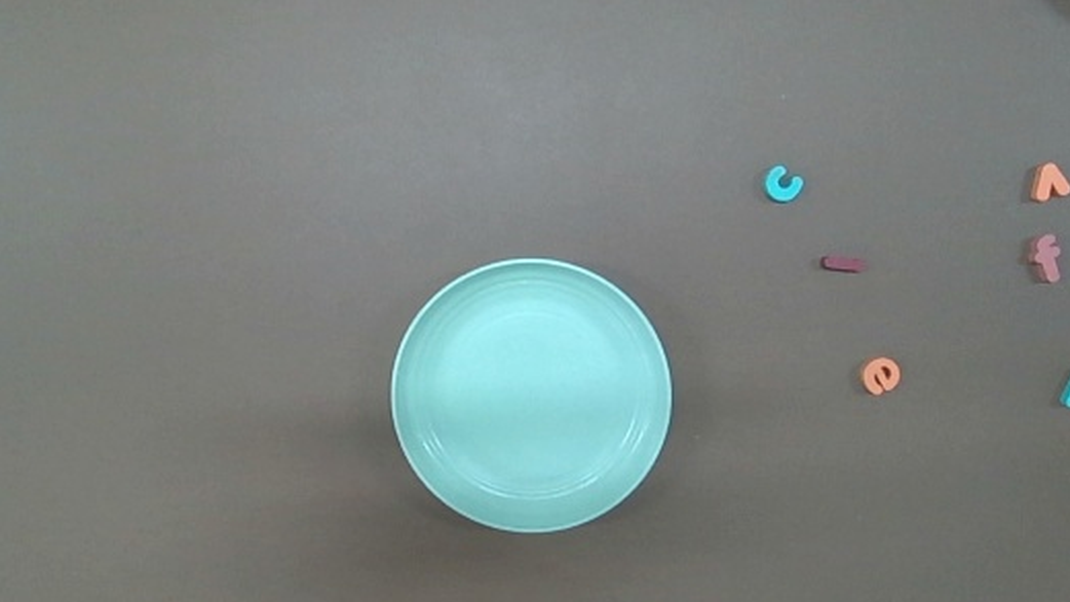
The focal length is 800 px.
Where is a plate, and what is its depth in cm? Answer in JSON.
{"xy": [532, 385], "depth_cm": 58.0}
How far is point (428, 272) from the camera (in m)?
0.58
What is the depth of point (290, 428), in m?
0.60
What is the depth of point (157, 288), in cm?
59.1
